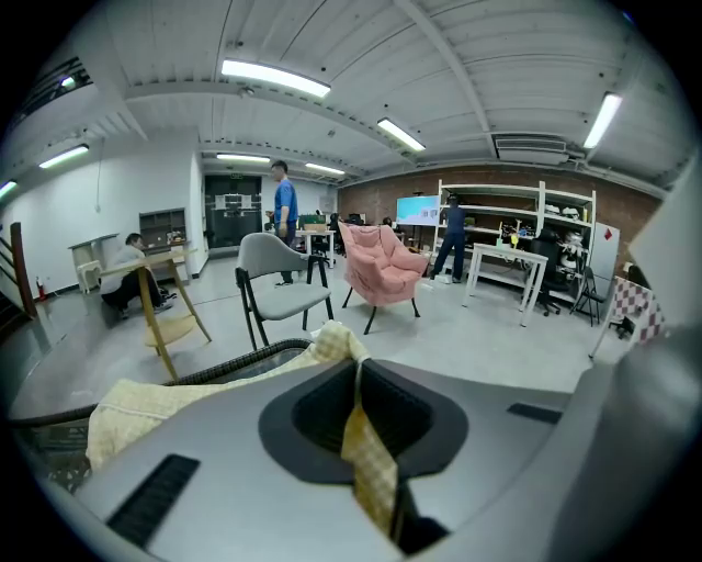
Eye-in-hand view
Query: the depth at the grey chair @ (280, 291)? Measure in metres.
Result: 0.94 meters.
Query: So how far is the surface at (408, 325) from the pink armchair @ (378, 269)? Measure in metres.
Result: 0.64 meters.
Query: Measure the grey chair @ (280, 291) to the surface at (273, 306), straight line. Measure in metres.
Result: 0.20 meters.
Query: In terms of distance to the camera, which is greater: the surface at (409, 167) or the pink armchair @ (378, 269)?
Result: The surface at (409, 167).
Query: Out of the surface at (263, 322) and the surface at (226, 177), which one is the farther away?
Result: The surface at (226, 177).
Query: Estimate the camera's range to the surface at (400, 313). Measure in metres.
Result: 1.68 meters.
